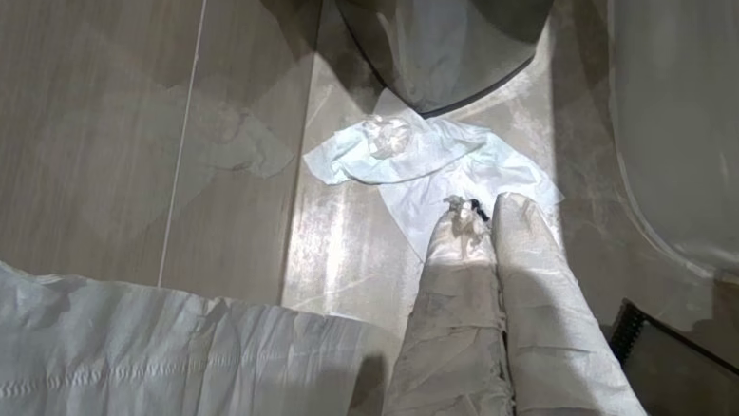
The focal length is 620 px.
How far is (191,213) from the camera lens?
0.443 meters

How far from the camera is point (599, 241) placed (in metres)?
0.669

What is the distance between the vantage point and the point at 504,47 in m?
0.612

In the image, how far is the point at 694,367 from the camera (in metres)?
0.620

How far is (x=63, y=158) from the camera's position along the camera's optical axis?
12.04 inches

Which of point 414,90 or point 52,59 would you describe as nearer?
point 52,59

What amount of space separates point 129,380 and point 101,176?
185 millimetres

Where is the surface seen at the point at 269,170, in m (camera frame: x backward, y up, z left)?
(-0.604, 0.034, 0.095)

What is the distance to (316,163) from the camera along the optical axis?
27.60 inches

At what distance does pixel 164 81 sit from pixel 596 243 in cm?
47.8

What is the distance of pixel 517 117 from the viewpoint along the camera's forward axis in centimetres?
70.4

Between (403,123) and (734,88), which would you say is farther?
(403,123)

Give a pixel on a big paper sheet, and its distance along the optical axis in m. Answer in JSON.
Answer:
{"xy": [12, 396], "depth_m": 0.130}

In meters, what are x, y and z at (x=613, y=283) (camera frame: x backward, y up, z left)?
(-0.659, -0.083, -0.266)

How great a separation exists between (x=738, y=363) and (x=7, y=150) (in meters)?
0.685

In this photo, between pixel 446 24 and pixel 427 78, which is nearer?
pixel 446 24

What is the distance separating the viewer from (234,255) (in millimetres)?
529

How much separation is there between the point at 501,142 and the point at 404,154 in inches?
4.31
